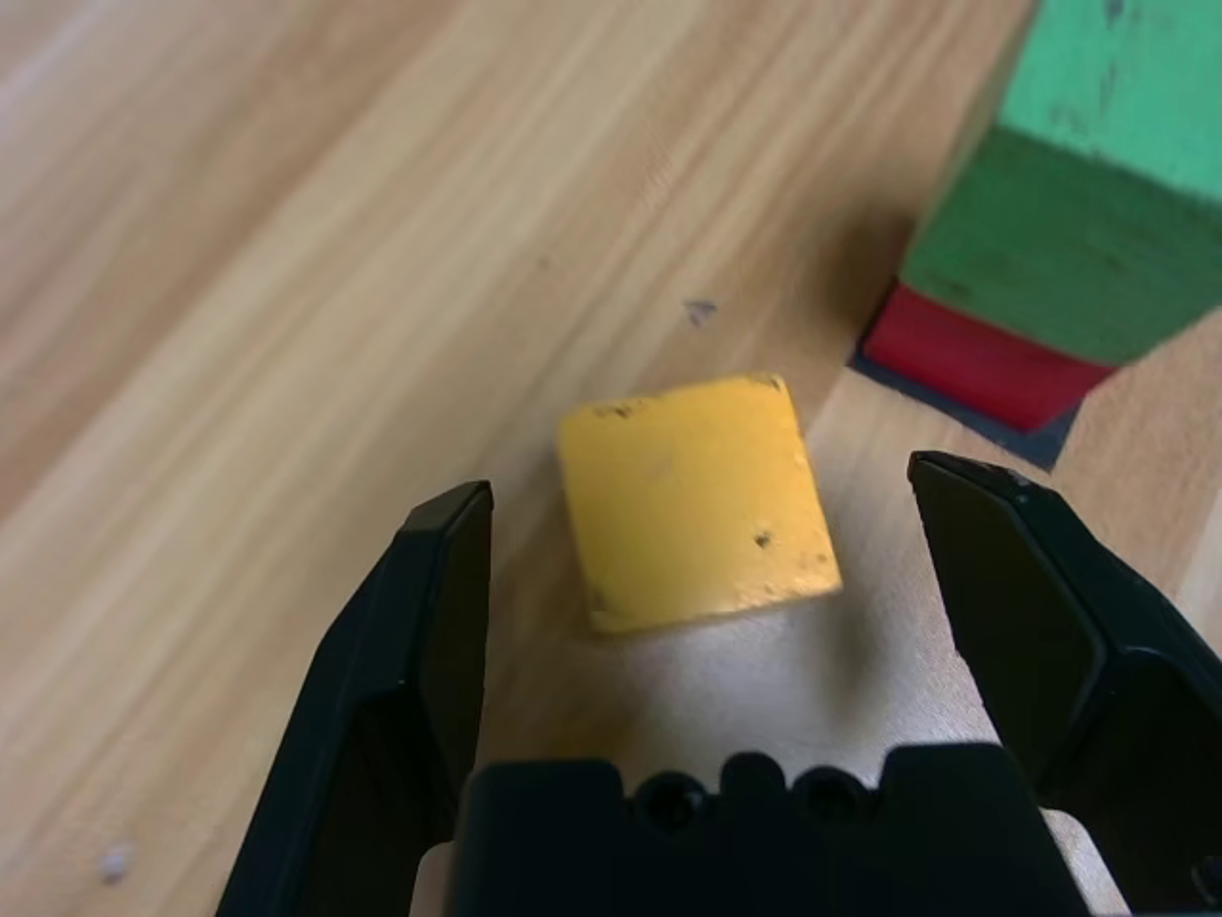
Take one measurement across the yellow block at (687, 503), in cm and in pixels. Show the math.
Physical span ≈ 4.1 cm
Edge pixels: (573, 527), (812, 479)
Span in the image = sqrt((812 - 573)^2 + (527 - 479)^2) = 244 px
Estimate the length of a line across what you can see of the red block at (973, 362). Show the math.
Physical span ≈ 4.1 cm
Edge pixels: (875, 325), (1077, 402)
Span in the image = sqrt((1077 - 875)^2 + (402 - 325)^2) = 216 px
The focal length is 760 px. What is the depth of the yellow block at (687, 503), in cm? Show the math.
Depth = focal length * physical span / span in the image = 760 * 4.1 / 244 = 12.8 cm
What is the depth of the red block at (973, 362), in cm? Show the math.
Depth = focal length * physical span / span in the image = 760 * 4.1 / 216 = 14.4 cm
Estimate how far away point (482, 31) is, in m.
0.203
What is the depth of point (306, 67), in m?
0.200
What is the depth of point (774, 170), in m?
0.190
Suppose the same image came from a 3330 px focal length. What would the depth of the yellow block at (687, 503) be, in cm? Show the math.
Depth = focal length * physical span / span in the image = 3330 * 4.1 / 244 = 56.0 cm
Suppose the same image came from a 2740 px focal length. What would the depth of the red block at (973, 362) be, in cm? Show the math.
Depth = focal length * physical span / span in the image = 2740 * 4.1 / 216 = 52.0 cm
